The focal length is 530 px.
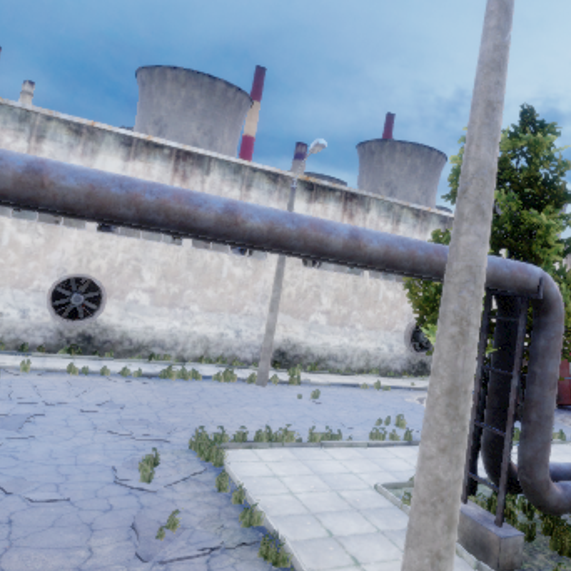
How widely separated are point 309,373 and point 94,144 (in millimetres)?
14826

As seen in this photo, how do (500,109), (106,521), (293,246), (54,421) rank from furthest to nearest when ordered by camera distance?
1. (54,421)
2. (106,521)
3. (293,246)
4. (500,109)

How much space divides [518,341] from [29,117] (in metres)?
22.3

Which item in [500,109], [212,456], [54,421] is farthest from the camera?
[54,421]

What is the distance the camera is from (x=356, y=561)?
30.0 feet

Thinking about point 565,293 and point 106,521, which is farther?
point 565,293

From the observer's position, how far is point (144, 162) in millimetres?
25619

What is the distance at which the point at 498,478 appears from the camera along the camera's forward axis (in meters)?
10.5

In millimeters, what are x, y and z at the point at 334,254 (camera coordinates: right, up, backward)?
(765, 465, -7854)

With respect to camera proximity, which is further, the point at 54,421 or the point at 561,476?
the point at 54,421

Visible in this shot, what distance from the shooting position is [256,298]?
27793 mm

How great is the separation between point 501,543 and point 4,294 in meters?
21.7

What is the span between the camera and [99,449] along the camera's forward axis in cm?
1349

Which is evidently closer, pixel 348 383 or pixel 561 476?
pixel 561 476

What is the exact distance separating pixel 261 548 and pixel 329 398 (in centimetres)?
1352

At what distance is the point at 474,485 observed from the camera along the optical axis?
12.0 m

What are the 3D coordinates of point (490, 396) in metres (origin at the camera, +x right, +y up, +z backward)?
(4.22, -2.28, -10.59)

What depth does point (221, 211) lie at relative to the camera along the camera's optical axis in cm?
716

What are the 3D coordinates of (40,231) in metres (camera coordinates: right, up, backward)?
(-9.98, 2.39, -24.47)

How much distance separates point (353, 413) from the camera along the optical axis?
2011 cm

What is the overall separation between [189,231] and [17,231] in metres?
19.6

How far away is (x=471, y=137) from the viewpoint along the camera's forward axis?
4874mm

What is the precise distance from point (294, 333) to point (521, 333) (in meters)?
19.6
